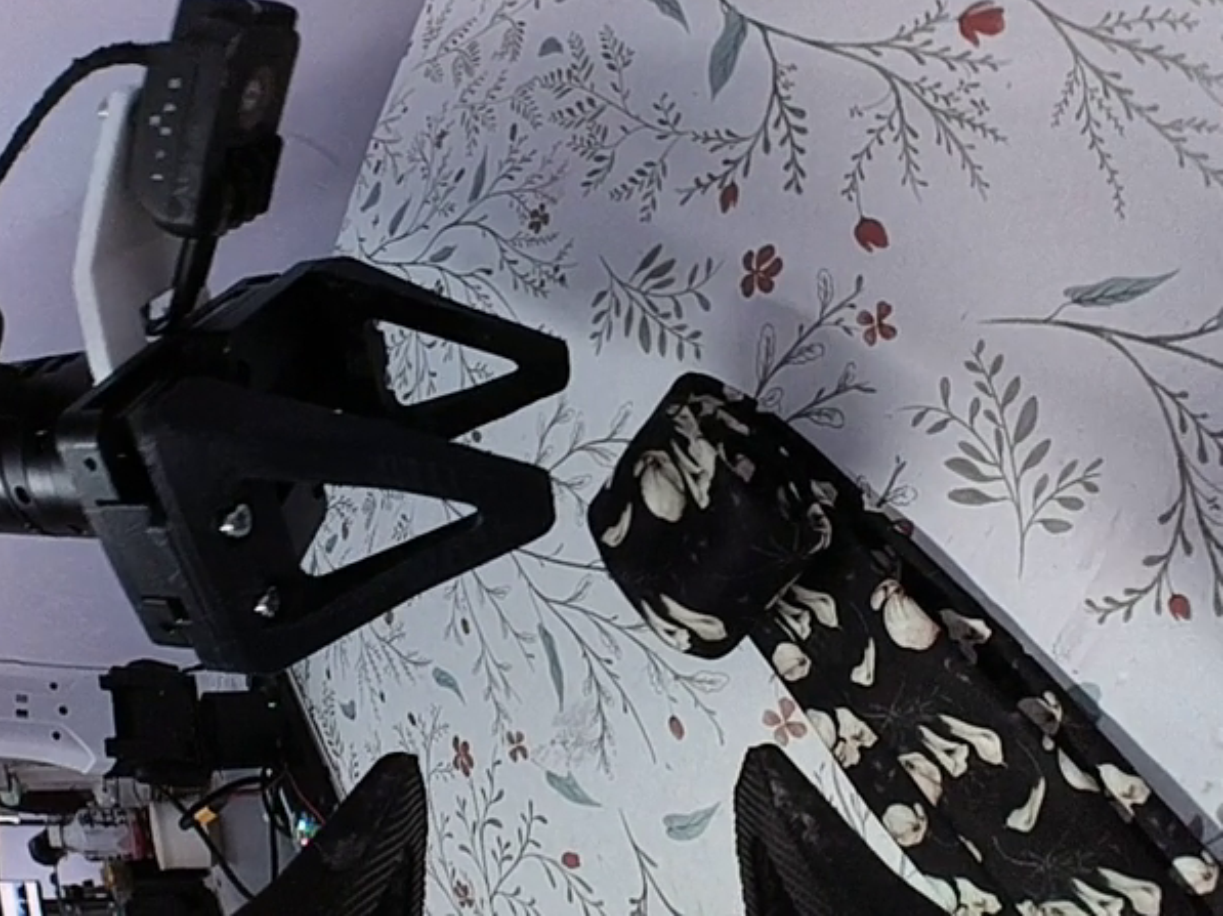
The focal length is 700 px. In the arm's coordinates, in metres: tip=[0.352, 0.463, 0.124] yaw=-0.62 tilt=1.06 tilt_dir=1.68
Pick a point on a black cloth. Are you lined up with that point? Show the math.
Black cloth: at (728, 527)
Spot straight below the gripper: (877, 688)
Error right in the picture ~ -0.015 m
Error up in the picture ~ 0.042 m
Picture right, in the arm's axes = (cos(yaw), sin(yaw)) = (cos(-0.62), sin(-0.62)) = (0.814, -0.581)
Picture up, in the arm's axes = (-sin(yaw), cos(yaw)) = (0.581, 0.814)
Move = error right * picture right + error up * picture up = -0.015 * (0.814, -0.581) + 0.042 * (0.581, 0.814) = (0.012, 0.043) m
Goal = tip + move = (0.352, 0.463) + (0.012, 0.043) = (0.364, 0.506) m
Length of the move = sqrt(0.012**2 + 0.043**2) = 0.045 m
Lined up (within 0.02 m)? 0.045 >= 0.02, so no
